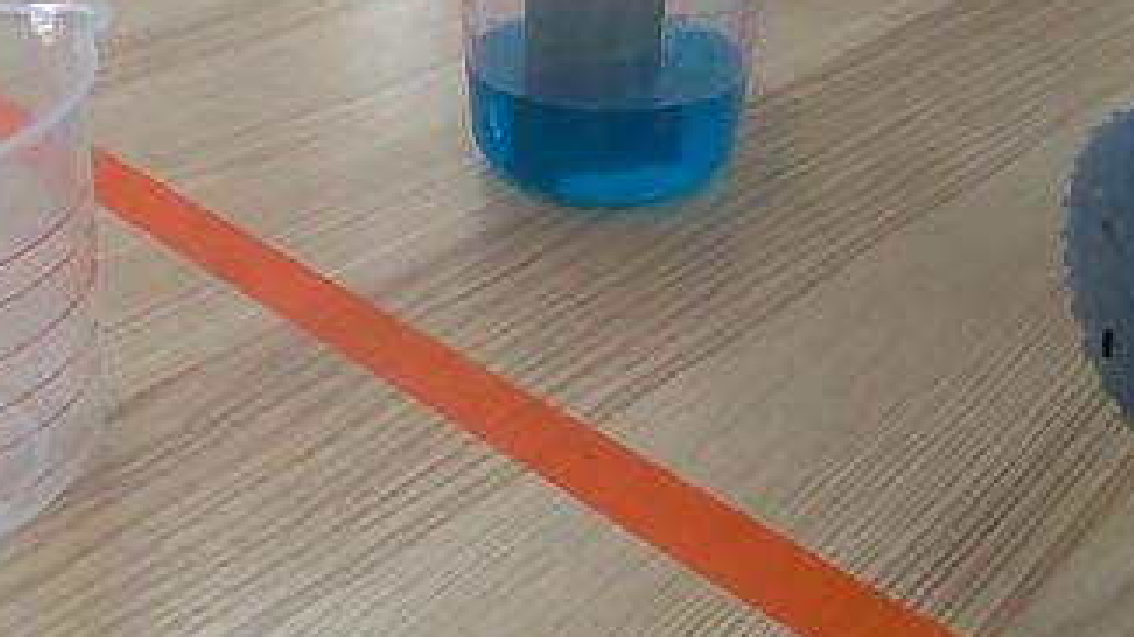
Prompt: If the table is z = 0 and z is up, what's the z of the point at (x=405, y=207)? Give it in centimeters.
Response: 0.0 centimetres

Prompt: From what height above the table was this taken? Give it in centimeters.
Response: 18.2 centimetres

